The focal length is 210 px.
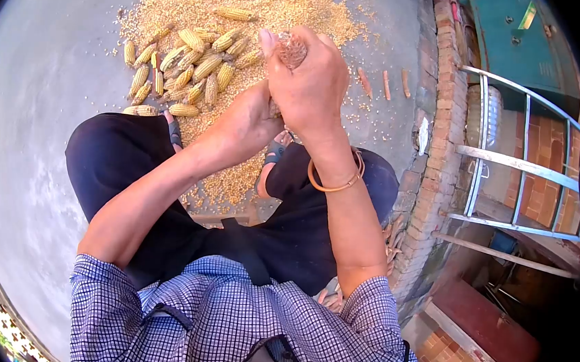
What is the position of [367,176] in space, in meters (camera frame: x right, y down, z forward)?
(0.120, -0.007, 0.312)

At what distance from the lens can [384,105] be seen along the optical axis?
2.694 feet

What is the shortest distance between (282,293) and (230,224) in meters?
0.19

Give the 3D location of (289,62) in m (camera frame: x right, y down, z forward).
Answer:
(0.001, -0.108, 0.172)

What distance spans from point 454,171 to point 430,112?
0.36 meters

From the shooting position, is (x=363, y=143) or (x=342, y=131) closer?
(x=342, y=131)

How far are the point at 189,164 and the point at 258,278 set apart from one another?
0.24 meters

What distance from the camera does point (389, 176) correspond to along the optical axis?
1.011 feet

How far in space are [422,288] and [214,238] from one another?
5.314ft

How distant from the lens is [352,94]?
2.511ft

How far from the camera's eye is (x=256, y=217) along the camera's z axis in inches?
26.21

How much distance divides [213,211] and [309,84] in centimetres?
65.8

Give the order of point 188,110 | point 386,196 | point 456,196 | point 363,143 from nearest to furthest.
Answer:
1. point 386,196
2. point 188,110
3. point 363,143
4. point 456,196

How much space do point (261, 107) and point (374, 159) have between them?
0.21m

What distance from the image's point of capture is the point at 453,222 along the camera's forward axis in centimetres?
104.9

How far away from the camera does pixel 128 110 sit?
0.51 m

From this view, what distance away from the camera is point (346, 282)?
29.9 centimetres

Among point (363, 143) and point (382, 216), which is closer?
point (382, 216)

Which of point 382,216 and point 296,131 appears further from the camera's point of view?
point 382,216

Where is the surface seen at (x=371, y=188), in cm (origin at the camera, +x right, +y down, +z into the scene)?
(12.7, 1.2, 31.0)

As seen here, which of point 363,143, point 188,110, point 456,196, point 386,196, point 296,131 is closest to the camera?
point 296,131

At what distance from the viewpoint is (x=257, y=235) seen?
0.40 meters

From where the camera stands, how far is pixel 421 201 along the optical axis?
1.00m
